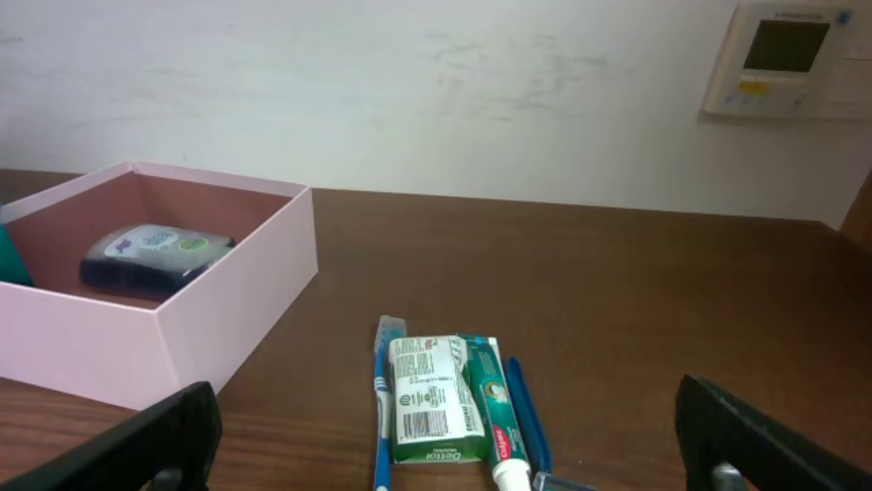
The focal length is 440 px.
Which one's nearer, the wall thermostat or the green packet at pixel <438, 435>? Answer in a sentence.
It's the green packet.
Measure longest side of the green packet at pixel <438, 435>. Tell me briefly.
Looks like 0.083 m.
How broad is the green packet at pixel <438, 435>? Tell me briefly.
0.049 m wide.
